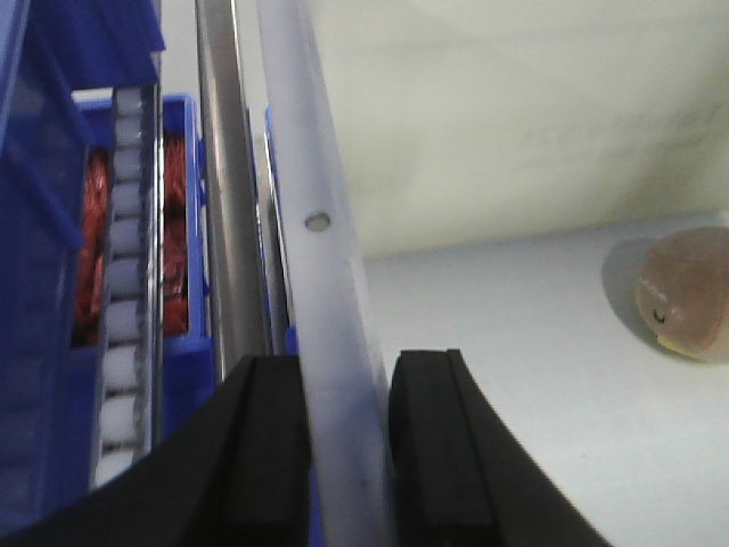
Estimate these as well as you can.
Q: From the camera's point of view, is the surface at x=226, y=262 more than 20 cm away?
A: yes
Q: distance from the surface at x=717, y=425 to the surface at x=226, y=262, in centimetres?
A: Just about 31.6 cm.
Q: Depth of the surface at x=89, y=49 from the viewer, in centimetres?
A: The surface at x=89, y=49 sits about 43.4 cm away.
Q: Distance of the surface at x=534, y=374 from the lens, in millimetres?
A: I'd say 338 mm.
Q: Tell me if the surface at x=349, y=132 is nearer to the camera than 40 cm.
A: yes
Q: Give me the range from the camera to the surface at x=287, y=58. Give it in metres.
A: About 0.154 m.
